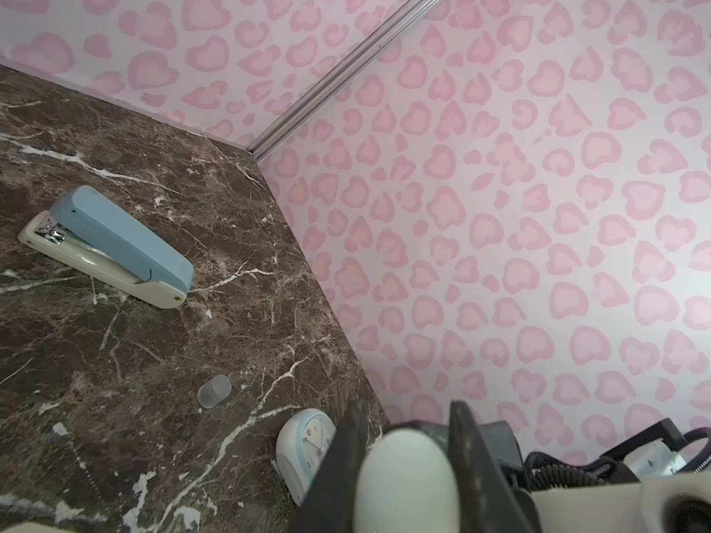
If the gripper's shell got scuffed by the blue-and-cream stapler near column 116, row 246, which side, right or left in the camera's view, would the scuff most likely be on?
Left.
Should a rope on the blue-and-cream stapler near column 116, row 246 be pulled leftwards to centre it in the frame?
No.
